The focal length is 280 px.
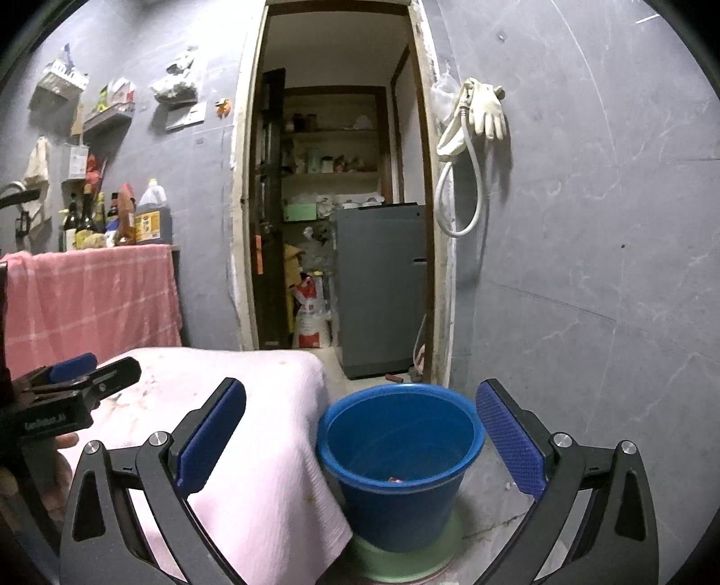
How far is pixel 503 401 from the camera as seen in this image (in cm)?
8.5

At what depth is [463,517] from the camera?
477 millimetres

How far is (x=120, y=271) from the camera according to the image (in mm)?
492

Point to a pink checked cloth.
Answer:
(90, 296)

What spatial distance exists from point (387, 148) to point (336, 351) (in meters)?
1.587

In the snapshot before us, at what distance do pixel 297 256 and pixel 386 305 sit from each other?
805 mm

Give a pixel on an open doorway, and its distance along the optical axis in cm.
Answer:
(338,202), 208.7 cm

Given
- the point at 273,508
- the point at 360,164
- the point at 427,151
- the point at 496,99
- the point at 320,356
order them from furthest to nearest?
the point at 360,164
the point at 320,356
the point at 427,151
the point at 496,99
the point at 273,508

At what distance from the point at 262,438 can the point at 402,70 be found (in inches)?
88.08

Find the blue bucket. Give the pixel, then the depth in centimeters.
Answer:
[400, 468], 54.7 centimeters

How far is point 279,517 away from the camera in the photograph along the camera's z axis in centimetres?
18.3

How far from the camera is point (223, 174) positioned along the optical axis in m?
0.796

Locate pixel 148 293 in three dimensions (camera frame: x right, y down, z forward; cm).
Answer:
(-58.7, -1.9, 61.8)

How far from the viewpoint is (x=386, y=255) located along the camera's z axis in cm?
128.8

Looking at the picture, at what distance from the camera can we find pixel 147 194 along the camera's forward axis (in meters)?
0.699

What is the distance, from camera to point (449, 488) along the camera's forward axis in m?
0.308

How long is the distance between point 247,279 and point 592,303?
3.258ft

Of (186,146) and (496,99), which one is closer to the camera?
(496,99)

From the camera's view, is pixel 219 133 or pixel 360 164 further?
pixel 360 164

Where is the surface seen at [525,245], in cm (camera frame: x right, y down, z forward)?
(46.3, -14.9, 65.0)
